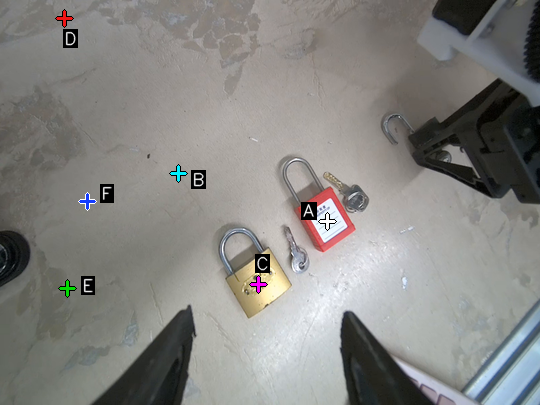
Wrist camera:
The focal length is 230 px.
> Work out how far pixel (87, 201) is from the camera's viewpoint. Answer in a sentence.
The estimated depth of pixel (87, 201) from the camera is 21.2 centimeters.
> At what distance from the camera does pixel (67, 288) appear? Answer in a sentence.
Pixel (67, 288) sits 20.5 centimeters from the camera.
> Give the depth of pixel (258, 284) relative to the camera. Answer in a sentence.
As far as I can tell, pixel (258, 284) is 20.4 centimeters from the camera.
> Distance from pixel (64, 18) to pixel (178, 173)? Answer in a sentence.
Measured in 3D, the distance from pixel (178, 173) to pixel (64, 18) is 19.3 centimeters.
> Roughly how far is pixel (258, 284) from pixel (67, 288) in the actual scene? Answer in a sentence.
The actual distance between pixel (258, 284) and pixel (67, 288) is close to 17.3 centimeters.
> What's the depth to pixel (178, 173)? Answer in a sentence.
Pixel (178, 173) lies at roughly 22.2 centimeters from the camera.
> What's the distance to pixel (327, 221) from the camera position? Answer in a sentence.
In this image, the depth of pixel (327, 221) is roughly 21.2 centimeters.
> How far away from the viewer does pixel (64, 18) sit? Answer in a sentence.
As far as I can tell, pixel (64, 18) is 22.5 centimeters from the camera.
